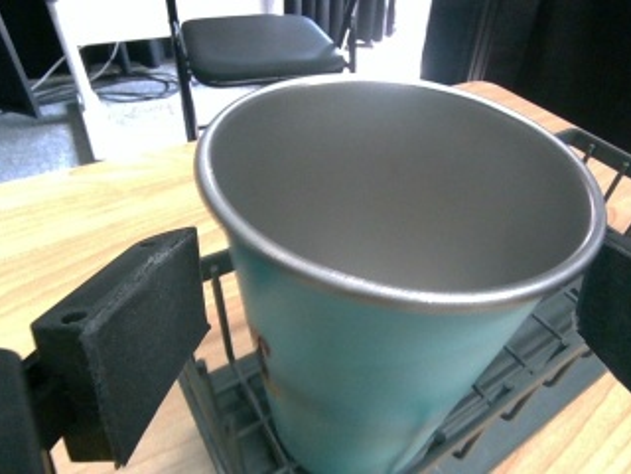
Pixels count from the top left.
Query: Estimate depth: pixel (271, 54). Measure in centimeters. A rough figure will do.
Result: 101 cm
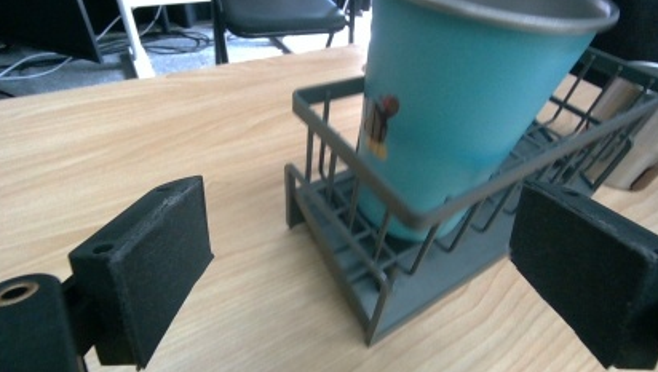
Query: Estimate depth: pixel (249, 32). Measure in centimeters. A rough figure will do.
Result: 98 cm
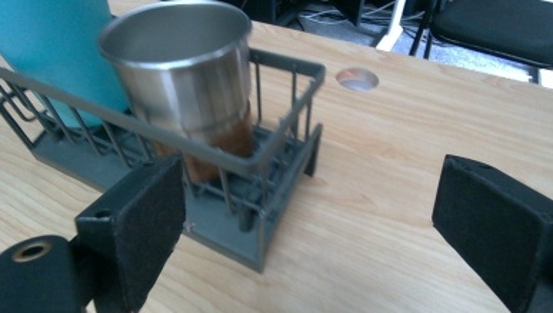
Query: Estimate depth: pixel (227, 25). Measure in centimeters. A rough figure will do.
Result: 18 cm
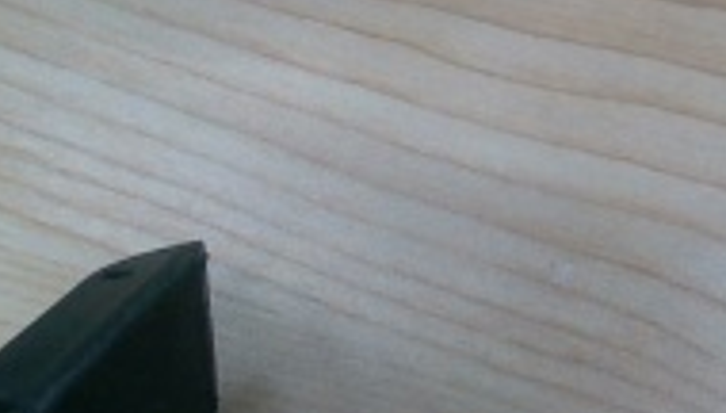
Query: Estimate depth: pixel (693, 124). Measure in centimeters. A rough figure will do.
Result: 12 cm
